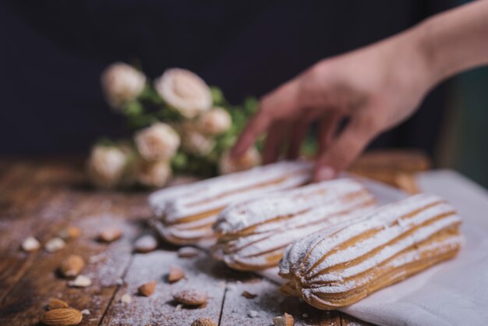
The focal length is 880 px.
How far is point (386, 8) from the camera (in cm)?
103.5
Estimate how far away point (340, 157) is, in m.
0.705
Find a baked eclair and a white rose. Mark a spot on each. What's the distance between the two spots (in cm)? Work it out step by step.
Baked eclair: at (371, 252), depth: about 56.9 cm
White rose: at (184, 91), depth: about 81.6 cm
Gap in the image plane: about 18.5 cm
Depth gap = 81.6 - 56.9 = 24.7 cm
Distance = sqrt(gap in the image plane^2 + depth gap^2) = sqrt(18.5^2 + 24.7^2) = 30.9 cm
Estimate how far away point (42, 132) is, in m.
1.071
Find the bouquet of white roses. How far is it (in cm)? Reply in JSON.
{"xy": [168, 129], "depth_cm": 80.4}
